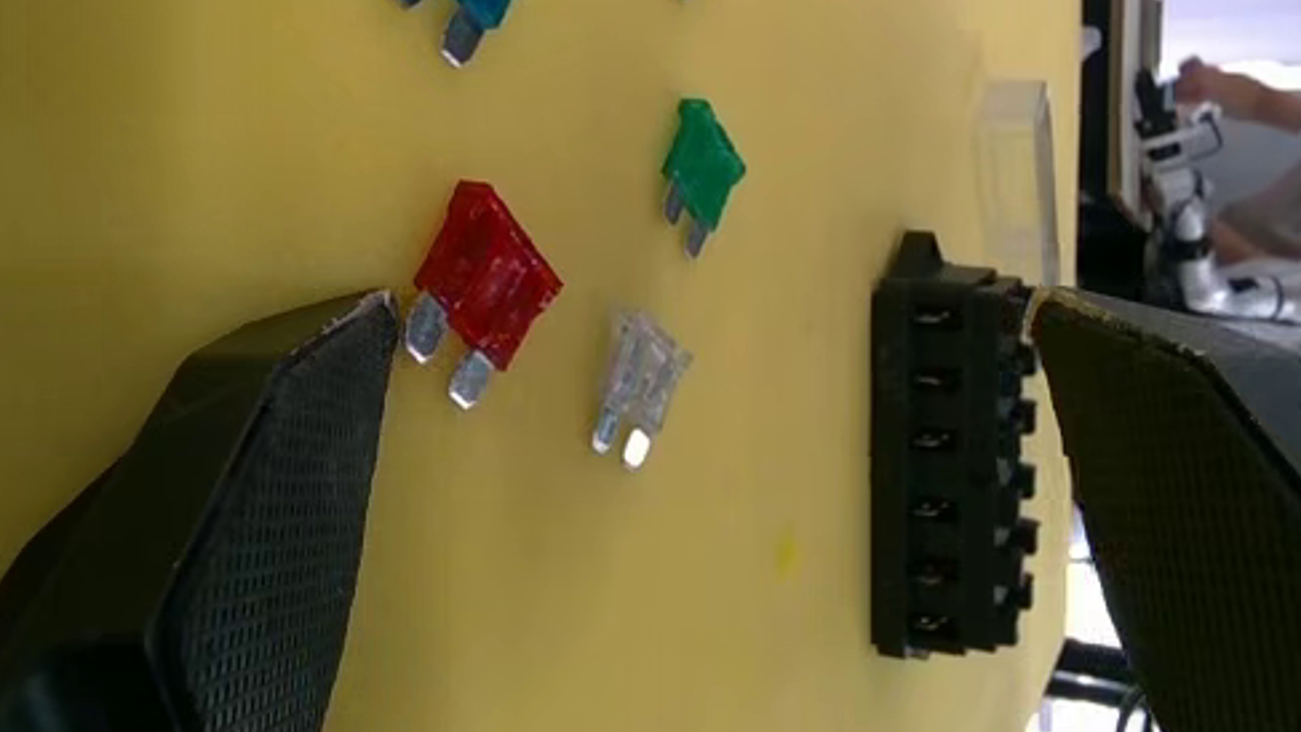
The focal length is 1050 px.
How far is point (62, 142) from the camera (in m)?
0.07
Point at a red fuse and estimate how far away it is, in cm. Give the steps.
Position in the image: (482, 281)
Endpoints: (424, 362), (517, 225)
Apparent size = √((517 - 424)² + (362 - 225)²) = 166 px
Physical size ≈ 1.8 cm
Distance from the camera = focal length · physical size / apparent size = 1050 · 1.8 / 166 = 11.4 cm
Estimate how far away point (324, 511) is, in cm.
8.1
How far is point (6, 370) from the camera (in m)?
0.07
